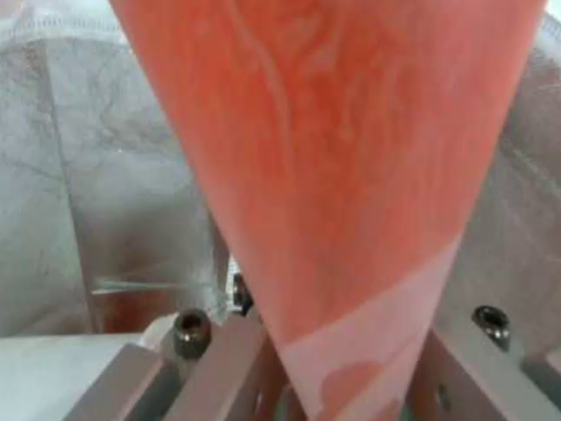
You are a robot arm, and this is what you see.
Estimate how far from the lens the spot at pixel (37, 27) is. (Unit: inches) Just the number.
6.9

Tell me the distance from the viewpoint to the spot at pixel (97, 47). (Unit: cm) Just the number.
18.8

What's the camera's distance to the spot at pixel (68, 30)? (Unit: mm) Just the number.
180

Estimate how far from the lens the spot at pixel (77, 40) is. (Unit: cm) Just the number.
18.4

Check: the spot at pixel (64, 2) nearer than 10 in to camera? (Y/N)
Y

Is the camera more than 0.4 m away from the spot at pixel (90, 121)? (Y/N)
N

